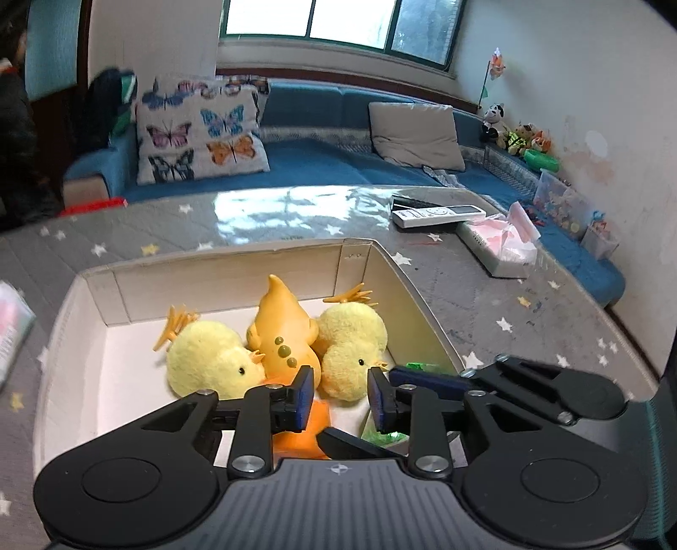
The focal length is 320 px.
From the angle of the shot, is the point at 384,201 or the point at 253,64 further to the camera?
the point at 253,64

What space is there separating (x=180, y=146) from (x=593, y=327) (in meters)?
1.531

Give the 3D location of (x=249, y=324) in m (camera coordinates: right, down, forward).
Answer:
(-0.085, 0.024, 0.283)

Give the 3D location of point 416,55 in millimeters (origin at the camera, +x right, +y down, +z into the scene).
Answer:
(672, -2173, 2132)

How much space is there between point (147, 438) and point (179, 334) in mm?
155

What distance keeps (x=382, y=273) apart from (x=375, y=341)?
0.076m

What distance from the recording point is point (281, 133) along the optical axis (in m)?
1.558

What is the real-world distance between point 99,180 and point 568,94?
2.594 metres

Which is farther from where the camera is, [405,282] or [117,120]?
[117,120]

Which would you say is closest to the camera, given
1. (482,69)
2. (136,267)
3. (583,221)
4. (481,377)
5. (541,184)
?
(481,377)

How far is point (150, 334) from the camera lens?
25.2 cm

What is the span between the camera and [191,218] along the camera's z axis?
0.401 m

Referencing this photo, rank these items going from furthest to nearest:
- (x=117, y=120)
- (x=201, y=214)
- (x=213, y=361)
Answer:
(x=117, y=120)
(x=201, y=214)
(x=213, y=361)

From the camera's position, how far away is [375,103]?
1.610 meters

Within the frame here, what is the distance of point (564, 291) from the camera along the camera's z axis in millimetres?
435

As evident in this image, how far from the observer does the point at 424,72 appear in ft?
7.038

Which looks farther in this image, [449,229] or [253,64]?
[253,64]

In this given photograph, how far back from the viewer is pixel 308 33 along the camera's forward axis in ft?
5.820

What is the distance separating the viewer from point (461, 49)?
2.033 m

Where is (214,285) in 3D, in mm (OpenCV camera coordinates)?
(-113, -11, 268)

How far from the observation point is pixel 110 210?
394 millimetres

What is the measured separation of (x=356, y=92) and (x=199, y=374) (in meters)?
1.883

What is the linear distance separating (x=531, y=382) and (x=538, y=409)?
2.4 centimetres
